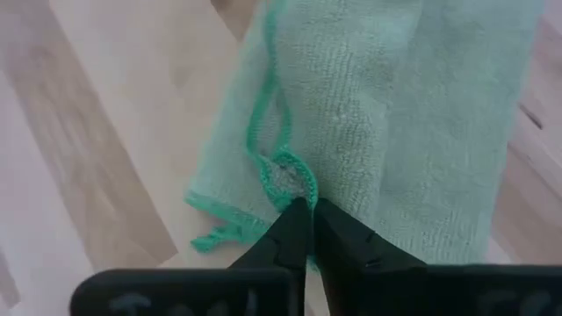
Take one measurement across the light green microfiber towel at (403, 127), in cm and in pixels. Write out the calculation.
Physical span ≈ 14.4 cm
Edge pixels: (218, 117), (509, 133)
Apparent span = √((509 - 218)² + (133 - 117)²) = 291 px
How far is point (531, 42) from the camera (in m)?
0.139
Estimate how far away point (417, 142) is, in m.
0.138
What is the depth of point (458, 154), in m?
0.135
